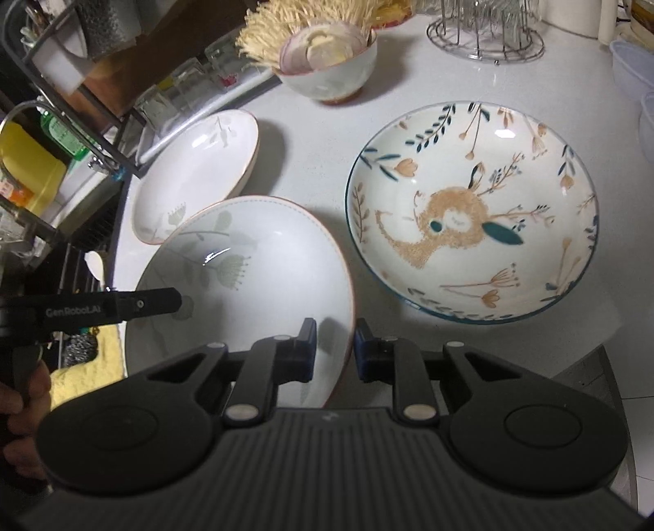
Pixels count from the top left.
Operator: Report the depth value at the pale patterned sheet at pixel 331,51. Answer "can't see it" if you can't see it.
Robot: can't see it
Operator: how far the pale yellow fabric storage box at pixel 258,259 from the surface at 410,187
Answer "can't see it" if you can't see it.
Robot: can't see it
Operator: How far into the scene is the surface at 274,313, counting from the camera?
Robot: About 19.0cm from the camera.
